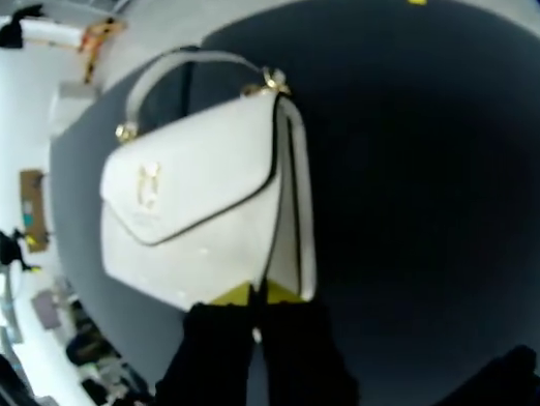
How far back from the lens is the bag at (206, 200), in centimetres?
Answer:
That's 12.4 centimetres.
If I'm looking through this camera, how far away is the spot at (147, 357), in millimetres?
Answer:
It's about 312 millimetres away.
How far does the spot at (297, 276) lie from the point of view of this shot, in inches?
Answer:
It's roughly 5.0 inches from the lens.
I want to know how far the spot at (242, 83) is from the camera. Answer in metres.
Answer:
That's 0.160 metres.
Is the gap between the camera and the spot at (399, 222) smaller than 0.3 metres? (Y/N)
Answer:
Y
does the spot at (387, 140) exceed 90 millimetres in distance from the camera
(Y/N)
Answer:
Y
